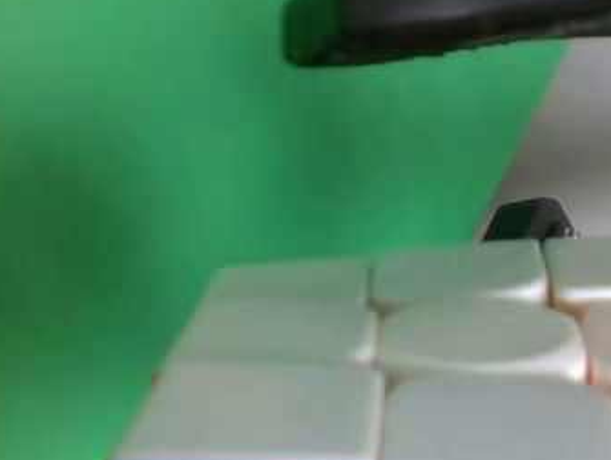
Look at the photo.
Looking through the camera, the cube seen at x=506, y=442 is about 72 millimeters away.
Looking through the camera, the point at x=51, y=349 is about 352 millimeters away.
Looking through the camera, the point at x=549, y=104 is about 681 millimeters away.
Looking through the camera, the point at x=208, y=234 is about 397 millimeters away.
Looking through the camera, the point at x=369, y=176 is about 461 millimeters away.
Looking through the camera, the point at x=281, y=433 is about 74 millimeters away.
